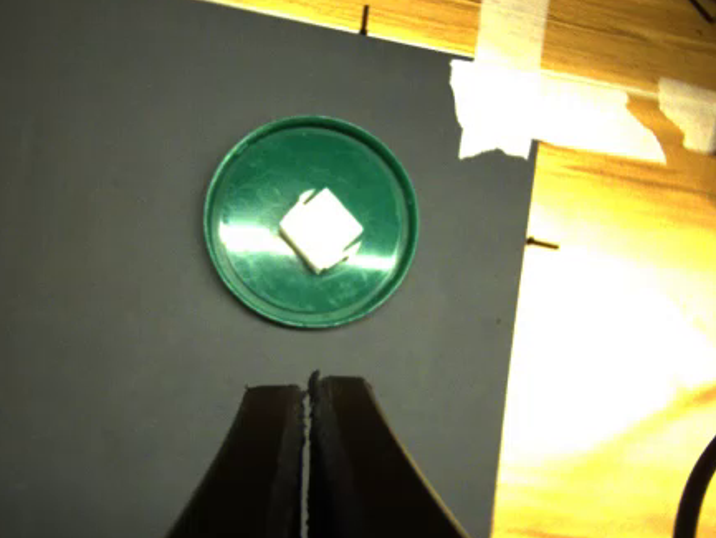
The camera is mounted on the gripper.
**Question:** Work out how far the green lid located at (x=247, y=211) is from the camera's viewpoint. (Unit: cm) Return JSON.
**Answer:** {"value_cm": 31.6}

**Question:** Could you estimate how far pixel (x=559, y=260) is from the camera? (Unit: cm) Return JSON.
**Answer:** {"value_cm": 33.4}

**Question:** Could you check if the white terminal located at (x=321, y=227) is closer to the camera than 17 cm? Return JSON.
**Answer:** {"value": false}

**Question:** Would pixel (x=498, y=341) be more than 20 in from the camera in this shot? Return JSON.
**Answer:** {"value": false}

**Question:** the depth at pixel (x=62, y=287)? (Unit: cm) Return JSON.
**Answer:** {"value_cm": 30.8}

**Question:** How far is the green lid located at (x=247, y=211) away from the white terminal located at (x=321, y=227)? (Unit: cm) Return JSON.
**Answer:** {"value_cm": 2.4}

